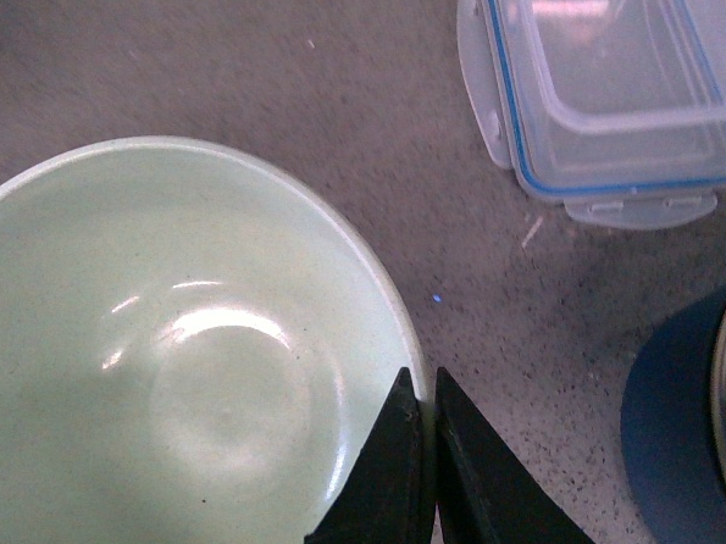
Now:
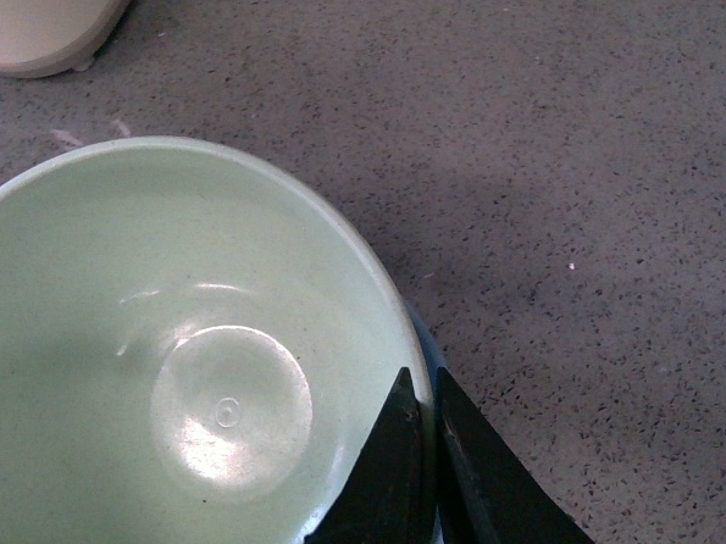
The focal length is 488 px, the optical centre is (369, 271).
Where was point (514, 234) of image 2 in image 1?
hidden
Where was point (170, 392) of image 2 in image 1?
moved
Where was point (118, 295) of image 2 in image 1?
moved
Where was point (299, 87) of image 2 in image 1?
hidden
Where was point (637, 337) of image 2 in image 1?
hidden
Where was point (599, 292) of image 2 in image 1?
hidden
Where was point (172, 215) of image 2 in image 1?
moved
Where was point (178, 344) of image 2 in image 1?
moved
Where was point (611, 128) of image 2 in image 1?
hidden
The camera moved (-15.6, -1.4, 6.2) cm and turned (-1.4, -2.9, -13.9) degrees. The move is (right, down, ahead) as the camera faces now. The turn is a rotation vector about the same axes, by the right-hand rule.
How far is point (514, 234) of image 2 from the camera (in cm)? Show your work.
In image 1: hidden, so can't triangulate
Depth by eye ≈ 22.1 cm
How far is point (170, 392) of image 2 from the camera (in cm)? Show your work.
In image 1: it moved, so can't triangulate
Depth by eye ≈ 15.1 cm
